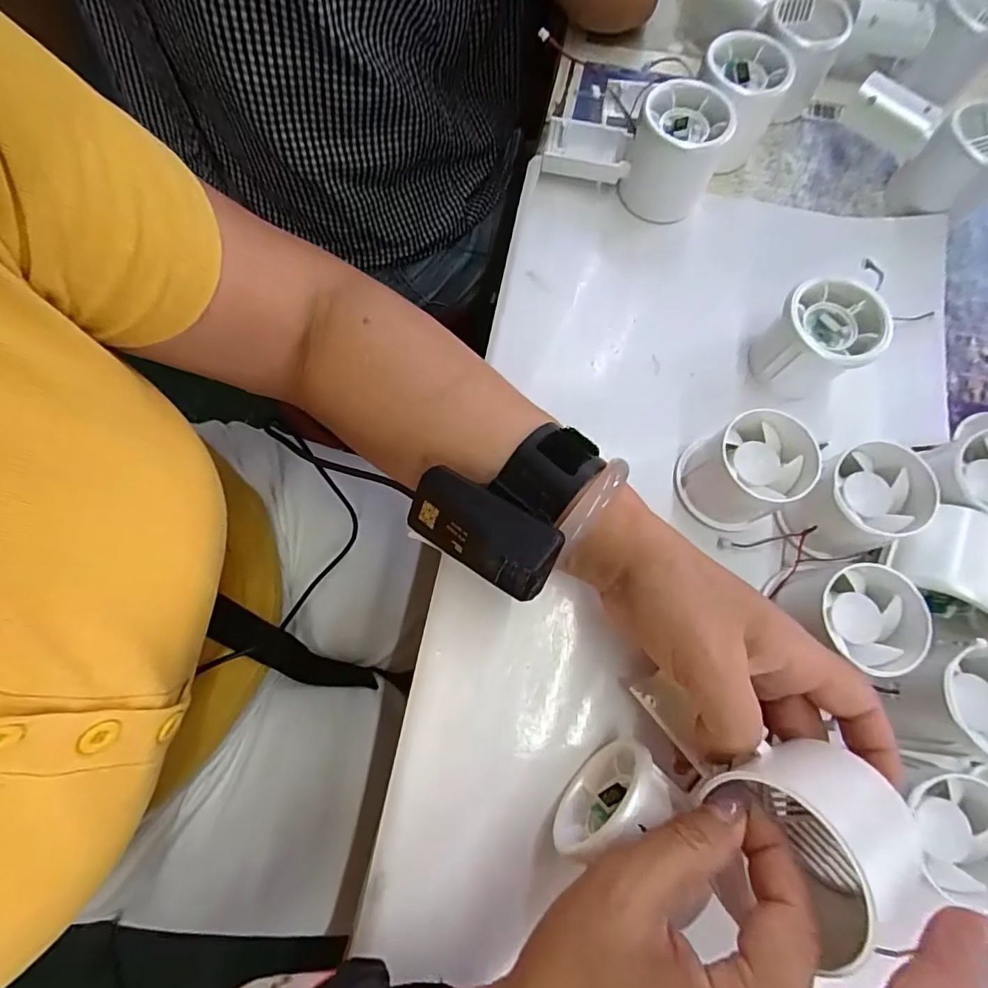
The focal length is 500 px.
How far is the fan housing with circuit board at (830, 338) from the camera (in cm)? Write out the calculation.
Edges: (749, 371), (883, 299)
Physical span ~ 9.1 cm
Span in pixels = sqrt((883 - 749)**2 + (371 - 299)**2) = 152 px
Depth = focal length * physical span / span in pixels = 500 * 9.1 / 152 = 29.9 cm
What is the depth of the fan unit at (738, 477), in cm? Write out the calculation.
Edges: (683, 506), (811, 433)
Physical span ~ 8.1 cm
Span in pixels = sqrt((811 - 683)**2 + (506 - 433)**2) = 147 px
Depth = focal length * physical span / span in pixels = 500 * 8.1 / 147 = 27.6 cm
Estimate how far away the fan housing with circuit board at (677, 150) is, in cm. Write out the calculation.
Edges: (707, 83), (640, 219)
Physical span ~ 10.1 cm
Span in pixels = sqrt((707 - 640)**2 + (219 - 83)**2) = 152 px
Depth = focal length * physical span / span in pixels = 500 * 10.1 / 152 = 33.2 cm
